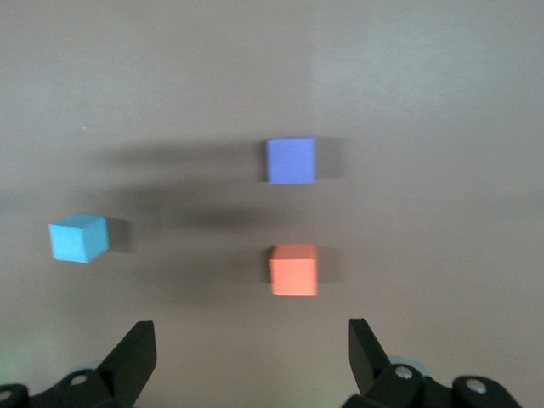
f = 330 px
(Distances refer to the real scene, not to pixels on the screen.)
1. Can you estimate how far pixel (321,340) is from pixel (146,282)?
I'd say 33.7 centimeters.
2. Along the viewing direction, how far away is pixel (146,282)?
60.6 centimeters or so.
3. Depth of pixel (321,340) from the viewer?
Depth: 59.1 centimeters.
4. So how far away from us is pixel (167,364) in this picture?
Close to 65.7 centimeters.
5. please estimate depth for pixel (289,303)
Around 57.7 centimeters.
